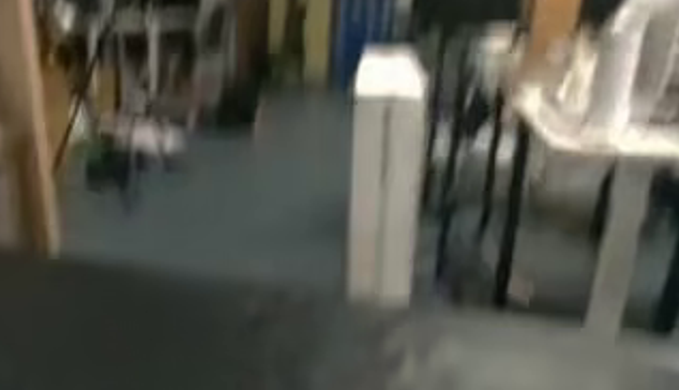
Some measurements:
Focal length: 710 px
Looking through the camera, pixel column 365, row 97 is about 121 centimetres away.
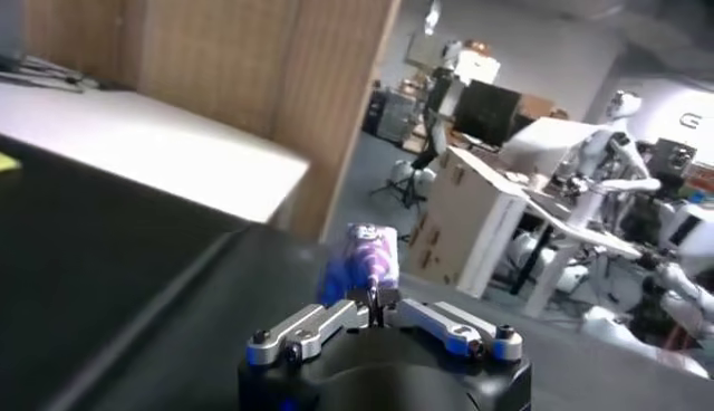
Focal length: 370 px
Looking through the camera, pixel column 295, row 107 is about 132 centimetres away.
